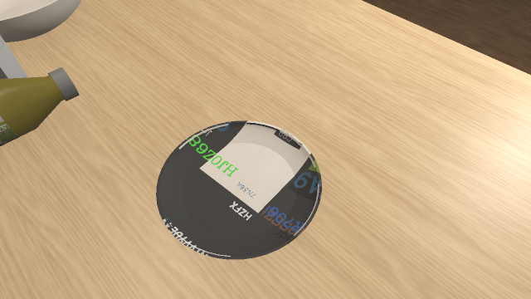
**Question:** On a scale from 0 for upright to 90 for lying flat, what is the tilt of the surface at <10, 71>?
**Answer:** 0°

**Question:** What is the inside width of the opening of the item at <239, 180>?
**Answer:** 13.0 centimeters

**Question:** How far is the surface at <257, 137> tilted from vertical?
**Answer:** 69°

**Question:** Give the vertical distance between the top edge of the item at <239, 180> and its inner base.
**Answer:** 0.9 centimeters

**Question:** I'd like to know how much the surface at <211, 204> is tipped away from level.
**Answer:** 0°

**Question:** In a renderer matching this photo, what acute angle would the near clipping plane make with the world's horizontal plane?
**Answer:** 39°

